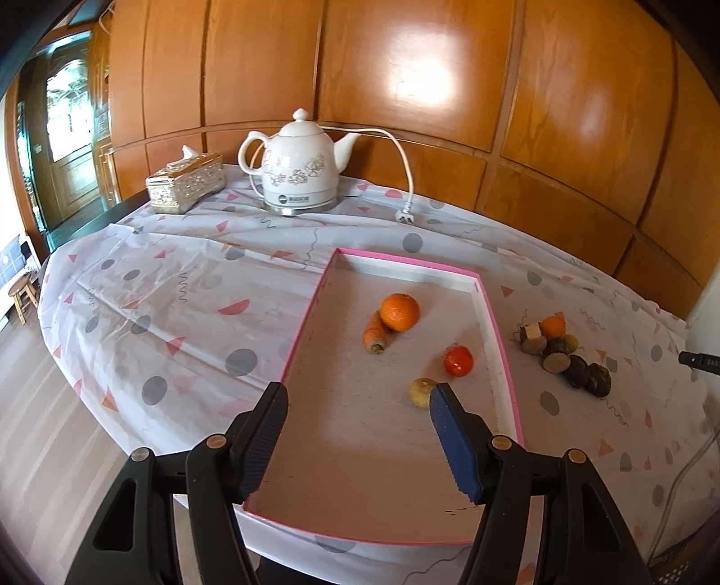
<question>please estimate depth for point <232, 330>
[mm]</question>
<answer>267</answer>
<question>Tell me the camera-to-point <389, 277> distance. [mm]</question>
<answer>349</answer>
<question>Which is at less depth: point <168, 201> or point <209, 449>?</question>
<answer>point <209, 449></answer>
